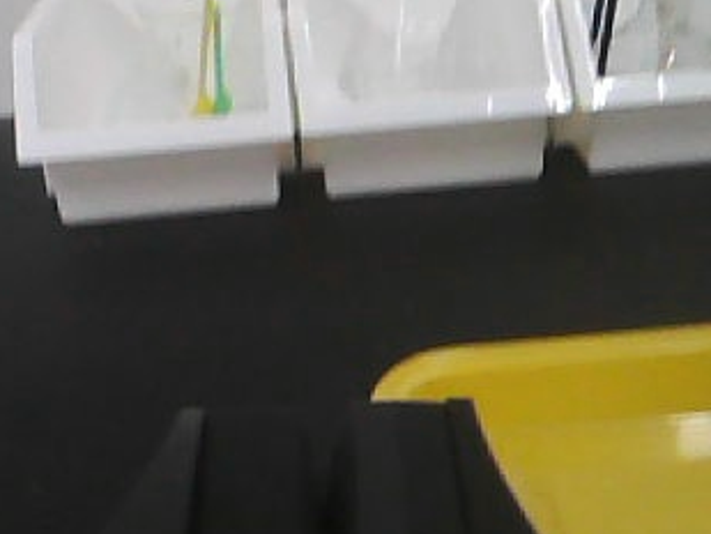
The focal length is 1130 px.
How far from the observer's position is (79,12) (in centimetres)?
75.4

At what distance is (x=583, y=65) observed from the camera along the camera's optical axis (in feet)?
2.121

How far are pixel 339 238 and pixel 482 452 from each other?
0.533m

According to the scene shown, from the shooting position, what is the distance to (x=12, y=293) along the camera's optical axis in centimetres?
60.4

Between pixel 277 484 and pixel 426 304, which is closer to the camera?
pixel 277 484

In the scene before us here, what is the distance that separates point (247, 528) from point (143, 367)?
1.467ft

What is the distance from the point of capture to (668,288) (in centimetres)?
56.7

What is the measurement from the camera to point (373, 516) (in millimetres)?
93

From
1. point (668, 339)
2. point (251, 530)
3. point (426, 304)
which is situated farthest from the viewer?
point (426, 304)

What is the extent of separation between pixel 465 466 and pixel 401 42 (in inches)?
29.89

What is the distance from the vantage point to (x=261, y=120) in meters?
0.631

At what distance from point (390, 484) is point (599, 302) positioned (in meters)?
0.474

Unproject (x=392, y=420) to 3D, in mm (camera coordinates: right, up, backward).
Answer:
(3, -14, -107)

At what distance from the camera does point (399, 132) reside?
644 mm

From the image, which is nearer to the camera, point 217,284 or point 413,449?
point 413,449

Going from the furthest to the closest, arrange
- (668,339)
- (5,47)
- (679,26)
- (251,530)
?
(5,47), (679,26), (668,339), (251,530)

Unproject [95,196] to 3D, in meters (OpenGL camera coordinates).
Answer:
(-0.152, 0.041, -0.658)

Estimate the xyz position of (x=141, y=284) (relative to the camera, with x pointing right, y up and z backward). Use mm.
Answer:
(-114, -9, -603)

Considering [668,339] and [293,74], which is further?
[293,74]

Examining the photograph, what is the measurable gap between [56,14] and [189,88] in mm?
107

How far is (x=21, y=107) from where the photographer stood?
0.630 m

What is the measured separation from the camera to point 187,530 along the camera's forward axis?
93 mm

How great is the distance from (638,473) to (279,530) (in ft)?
1.218
